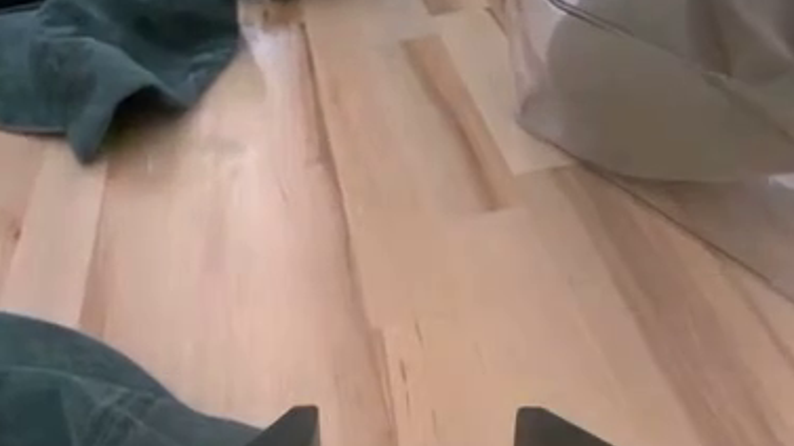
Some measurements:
**Nudging the grey hat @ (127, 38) sideways with fingers on its right side in the camera's view: away from the gripper or toward the gripper?**
away from the gripper

**Would the grey hat be on the right or left hand side of a person facing the camera head-on?**
right

